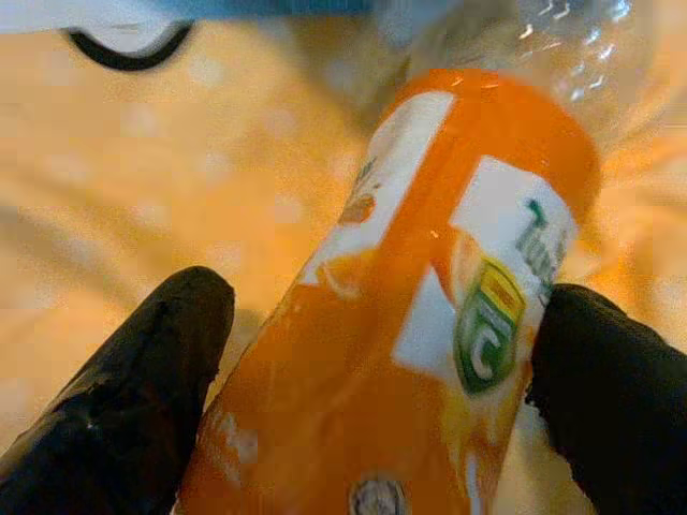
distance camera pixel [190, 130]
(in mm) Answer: 122
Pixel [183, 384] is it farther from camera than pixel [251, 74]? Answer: no
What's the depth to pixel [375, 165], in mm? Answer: 86
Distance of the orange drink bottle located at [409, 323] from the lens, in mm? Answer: 70
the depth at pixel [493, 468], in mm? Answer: 72
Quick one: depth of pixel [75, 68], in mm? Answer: 123
